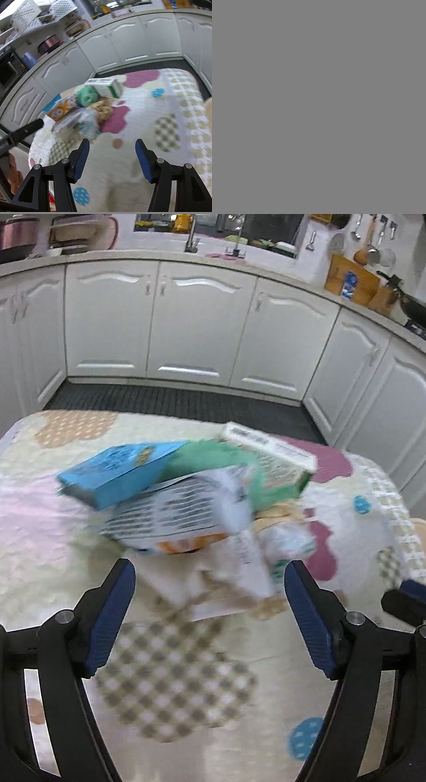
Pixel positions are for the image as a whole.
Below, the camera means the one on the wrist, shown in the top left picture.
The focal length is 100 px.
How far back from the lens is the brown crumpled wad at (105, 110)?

Maybe 229 mm.

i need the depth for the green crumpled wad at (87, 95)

Roughly 238 mm from the viewpoint.

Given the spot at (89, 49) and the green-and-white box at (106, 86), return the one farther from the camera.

The spot at (89, 49), by depth.

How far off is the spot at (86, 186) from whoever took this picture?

I'd estimate 146 mm.

